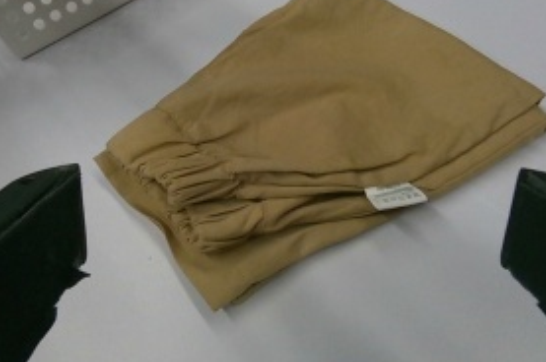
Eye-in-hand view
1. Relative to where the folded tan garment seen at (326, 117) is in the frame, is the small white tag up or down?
down
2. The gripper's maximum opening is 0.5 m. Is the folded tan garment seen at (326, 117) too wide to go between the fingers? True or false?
false
